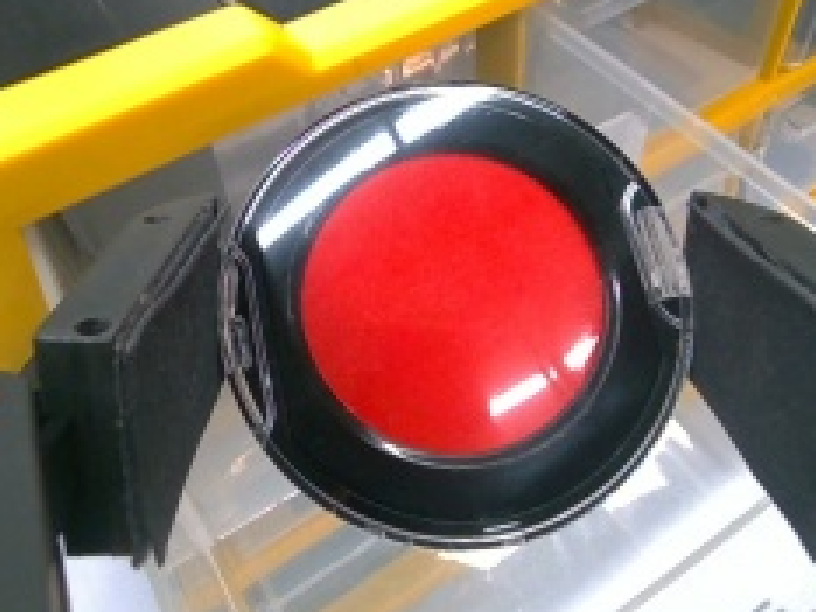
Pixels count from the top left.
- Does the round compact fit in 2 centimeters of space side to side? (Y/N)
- N
